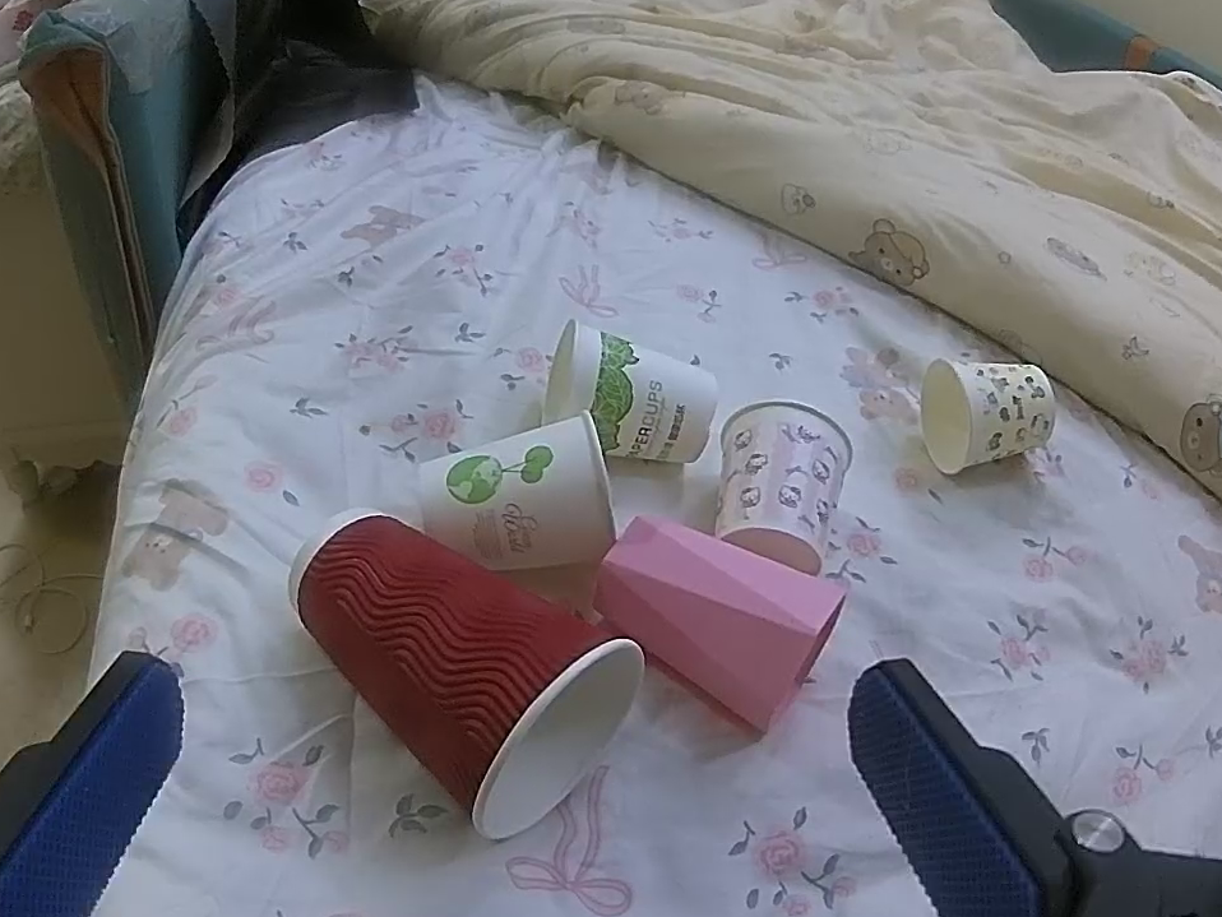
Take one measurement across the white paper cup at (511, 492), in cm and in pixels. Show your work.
True size ≈ 5.6 cm
Endpoints: (498, 442), (531, 567)
Size in the image = √((531 - 498)² + (567 - 442)²) = 129 px
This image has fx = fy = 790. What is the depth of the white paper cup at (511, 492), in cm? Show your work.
Distance = focal length × true size / size in the image = 790 × 5.6 / 129 = 34.3 cm
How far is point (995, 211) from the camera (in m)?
0.53
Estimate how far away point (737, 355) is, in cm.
50.9
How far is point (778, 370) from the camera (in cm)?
49.7
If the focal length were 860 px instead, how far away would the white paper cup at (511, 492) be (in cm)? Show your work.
Distance = focal length × true size / size in the image = 860 × 5.6 / 129 = 37.3 cm
